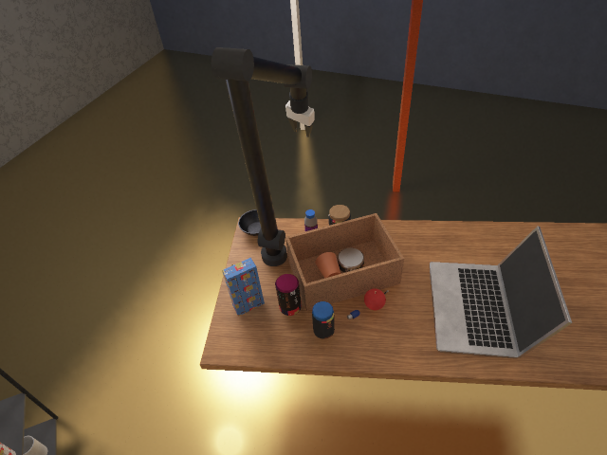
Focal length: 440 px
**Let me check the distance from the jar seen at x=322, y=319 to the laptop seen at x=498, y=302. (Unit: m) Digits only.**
0.5

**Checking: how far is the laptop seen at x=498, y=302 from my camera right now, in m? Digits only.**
1.3

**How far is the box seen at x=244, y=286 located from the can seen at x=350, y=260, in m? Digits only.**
0.4

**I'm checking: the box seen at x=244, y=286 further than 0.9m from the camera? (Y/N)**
Y.

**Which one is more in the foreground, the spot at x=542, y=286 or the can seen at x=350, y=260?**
spot at x=542, y=286

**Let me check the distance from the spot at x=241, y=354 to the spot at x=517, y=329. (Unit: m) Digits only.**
0.7

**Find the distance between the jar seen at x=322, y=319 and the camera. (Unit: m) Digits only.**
1.2

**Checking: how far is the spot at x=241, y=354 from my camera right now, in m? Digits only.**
1.2

